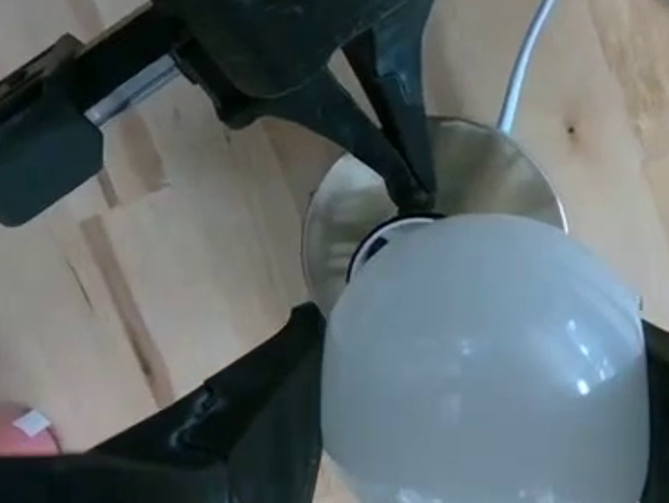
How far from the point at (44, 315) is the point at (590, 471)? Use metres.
Around 0.24 metres
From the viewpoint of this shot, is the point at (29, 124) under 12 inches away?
Yes
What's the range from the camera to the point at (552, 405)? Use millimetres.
Around 80 millimetres
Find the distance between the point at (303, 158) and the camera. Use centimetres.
Around 23 centimetres
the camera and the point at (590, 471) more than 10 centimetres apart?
No
